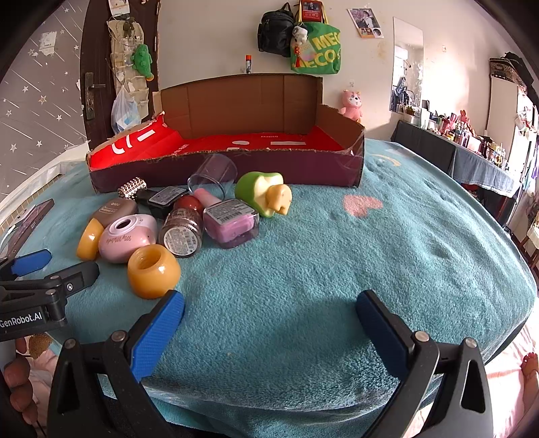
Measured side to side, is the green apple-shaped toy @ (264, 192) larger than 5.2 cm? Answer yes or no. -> no
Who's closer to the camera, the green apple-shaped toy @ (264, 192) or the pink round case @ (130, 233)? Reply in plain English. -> Between the green apple-shaped toy @ (264, 192) and the pink round case @ (130, 233), the one more in the foreground is the pink round case.
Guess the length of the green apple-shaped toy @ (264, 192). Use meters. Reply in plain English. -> The length of the green apple-shaped toy @ (264, 192) is about 0.047 m.
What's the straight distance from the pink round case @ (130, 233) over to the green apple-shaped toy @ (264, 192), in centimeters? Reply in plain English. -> Measured point to point, the pink round case @ (130, 233) and the green apple-shaped toy @ (264, 192) are 10.6 cm apart.
